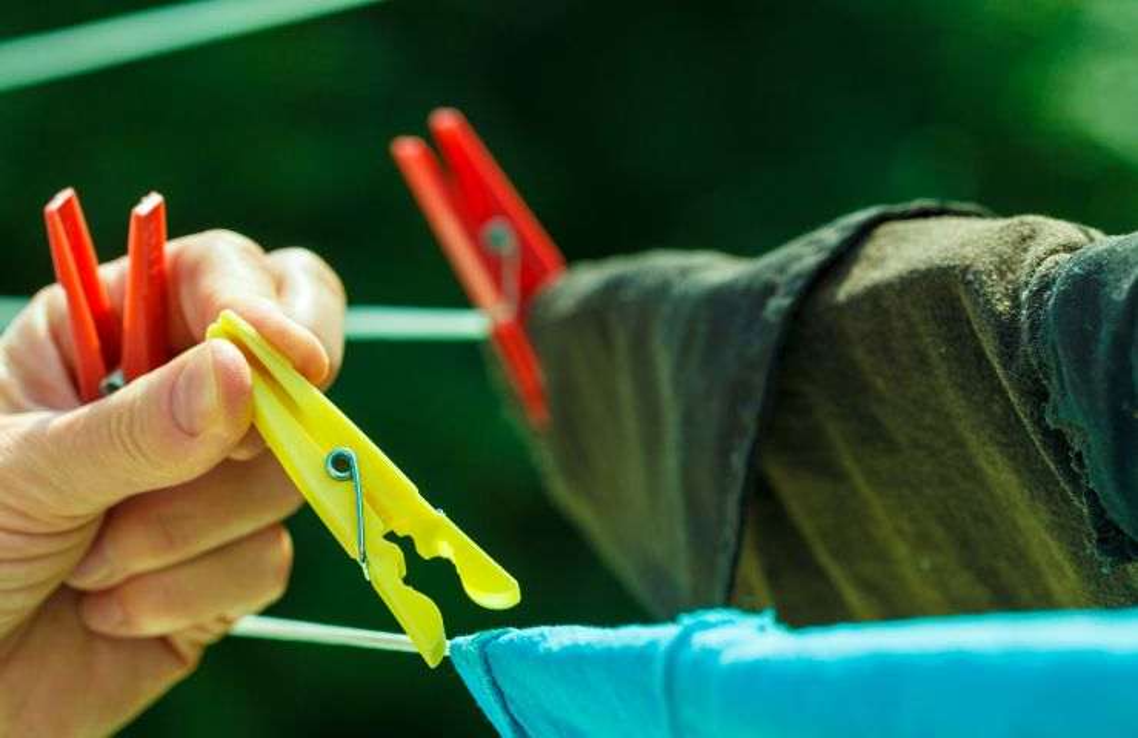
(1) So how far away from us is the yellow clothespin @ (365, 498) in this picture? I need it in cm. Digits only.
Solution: 49.3
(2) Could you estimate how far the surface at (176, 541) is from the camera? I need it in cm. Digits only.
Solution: 56.1
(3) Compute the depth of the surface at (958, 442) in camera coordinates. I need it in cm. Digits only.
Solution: 53.3
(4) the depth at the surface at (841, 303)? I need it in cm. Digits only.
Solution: 55.6
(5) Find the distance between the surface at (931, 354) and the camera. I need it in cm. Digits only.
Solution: 52.6
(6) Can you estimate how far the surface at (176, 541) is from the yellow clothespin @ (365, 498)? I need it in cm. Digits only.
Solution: 8.3
